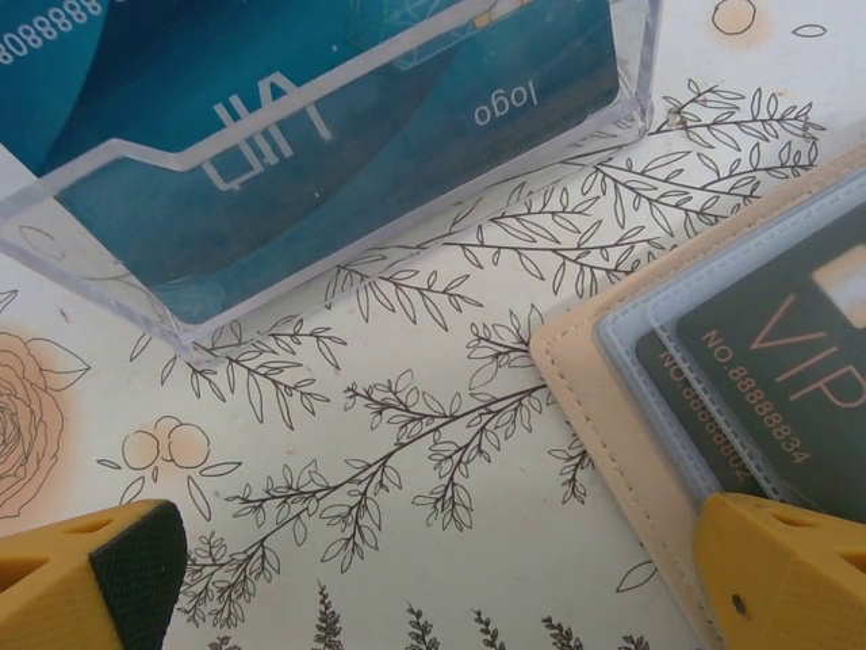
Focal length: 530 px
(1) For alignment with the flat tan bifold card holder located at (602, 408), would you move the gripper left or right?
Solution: Should be right.
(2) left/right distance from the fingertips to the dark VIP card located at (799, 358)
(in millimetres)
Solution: 60 millimetres right to line up with the dark VIP card located at (799, 358).
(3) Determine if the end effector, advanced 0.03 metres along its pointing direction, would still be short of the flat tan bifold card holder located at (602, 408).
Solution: no
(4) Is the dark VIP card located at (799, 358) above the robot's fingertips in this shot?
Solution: Yes.
